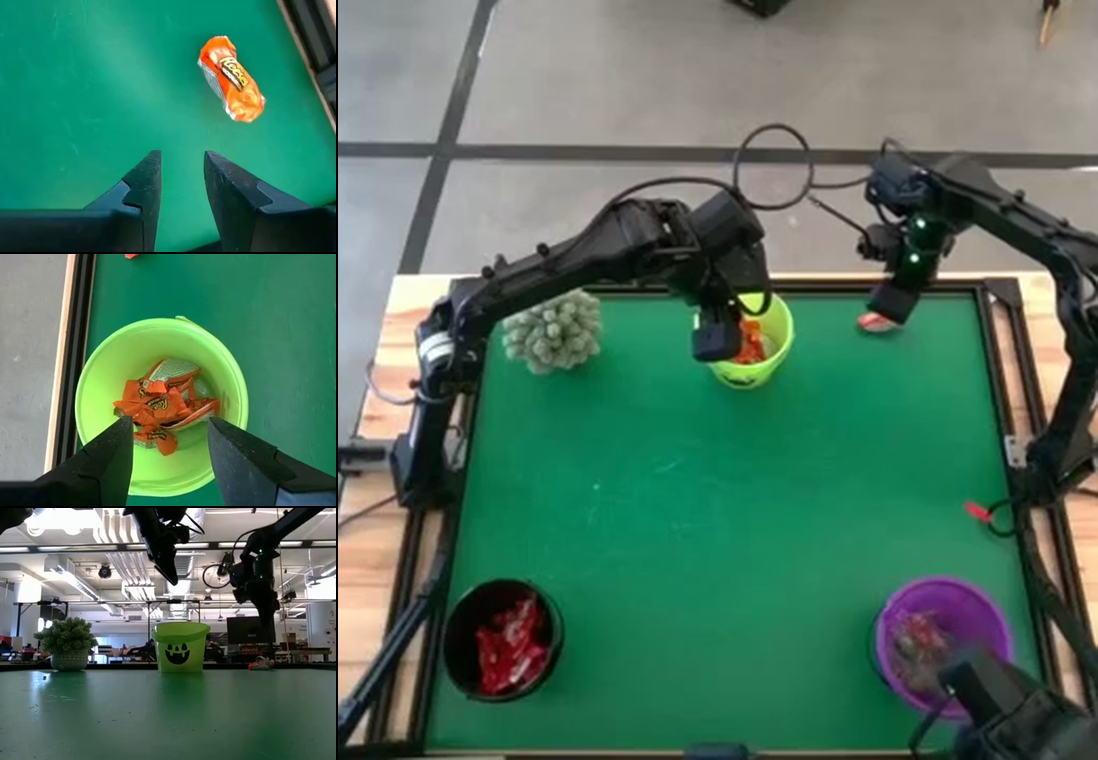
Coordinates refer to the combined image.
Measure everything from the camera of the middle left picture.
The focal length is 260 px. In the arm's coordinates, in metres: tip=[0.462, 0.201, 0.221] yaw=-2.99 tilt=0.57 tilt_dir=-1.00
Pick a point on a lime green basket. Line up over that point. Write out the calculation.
Lime green basket: at (92, 380)
Going straight down, the gripper lands at: (202, 427)
Offset right in the picture ≈ -0.094 m
Offset up in the picture ≈ 0.044 m
Picture right, in the arm's axes = (cos(yaw), sin(yaw)) = (cos(-2.99), sin(-2.99)) = (-0.989, -0.151)
Picture up, in the arm's axes = (-sin(yaw), cos(yaw)) = (0.151, -0.989)
Move = offset right * picture right + offset up * picture up = -0.094 * (-0.989, -0.151) + 0.044 * (0.151, -0.989) = (0.100, -0.029) m
Goal = tip + move = (0.462, 0.201) + (0.100, -0.029) = (0.562, 0.172) m
Length of the move = sqrt(0.100^2 + (-0.029)^2) = 0.104 m
Lined up already (within 0.02 m)? 0.104 >= 0.02, so no
